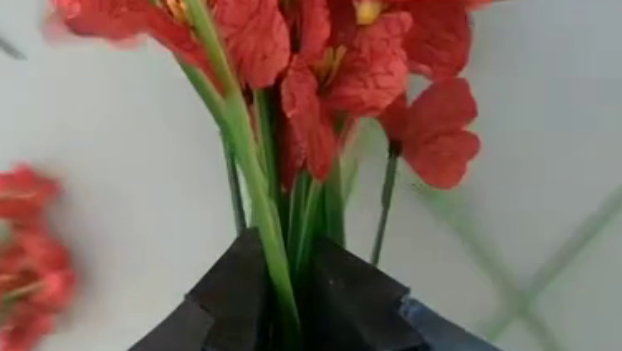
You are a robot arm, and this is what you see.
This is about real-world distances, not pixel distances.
> Calculate the distance from pixel <30, 338> to pixel <536, 336>.
12.7 in
> Checking: how far is pixel <296, 260> from pixel <10, 163>?
14.5 in
> Please tell me the depth of pixel <30, 338> as seen from the camera.
13.4 in
